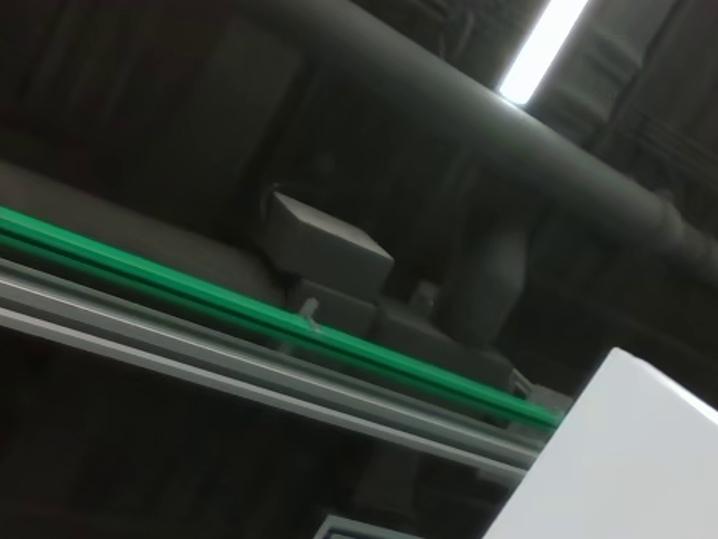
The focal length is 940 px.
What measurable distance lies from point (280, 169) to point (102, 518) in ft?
4.002

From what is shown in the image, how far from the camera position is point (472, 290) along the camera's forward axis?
122.35 inches

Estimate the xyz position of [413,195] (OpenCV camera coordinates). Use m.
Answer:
(0.188, -0.252, 3.250)

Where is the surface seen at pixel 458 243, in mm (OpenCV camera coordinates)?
(331, -84, 3146)

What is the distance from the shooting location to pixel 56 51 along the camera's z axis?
8.684 ft

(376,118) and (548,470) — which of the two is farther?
(376,118)

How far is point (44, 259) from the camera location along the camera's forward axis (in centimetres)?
210.5

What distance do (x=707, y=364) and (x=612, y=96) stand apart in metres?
2.005

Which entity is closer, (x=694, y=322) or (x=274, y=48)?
(x=274, y=48)

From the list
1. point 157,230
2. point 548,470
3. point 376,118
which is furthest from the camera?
point 376,118

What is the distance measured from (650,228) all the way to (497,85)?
78.1cm

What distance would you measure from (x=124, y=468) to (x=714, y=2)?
2.841 m

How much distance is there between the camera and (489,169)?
10.201ft

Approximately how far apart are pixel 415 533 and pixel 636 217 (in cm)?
132.5

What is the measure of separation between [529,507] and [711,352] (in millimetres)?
3972

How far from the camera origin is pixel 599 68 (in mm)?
3184

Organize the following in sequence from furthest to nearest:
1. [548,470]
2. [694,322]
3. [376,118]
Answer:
[694,322] → [376,118] → [548,470]

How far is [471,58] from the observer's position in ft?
9.612

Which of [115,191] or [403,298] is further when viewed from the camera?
[403,298]

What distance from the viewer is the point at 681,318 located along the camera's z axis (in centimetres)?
449.5

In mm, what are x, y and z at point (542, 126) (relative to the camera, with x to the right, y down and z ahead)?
(561, -438, 2946)

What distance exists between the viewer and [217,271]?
253.3cm

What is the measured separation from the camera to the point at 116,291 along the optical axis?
226.1 centimetres
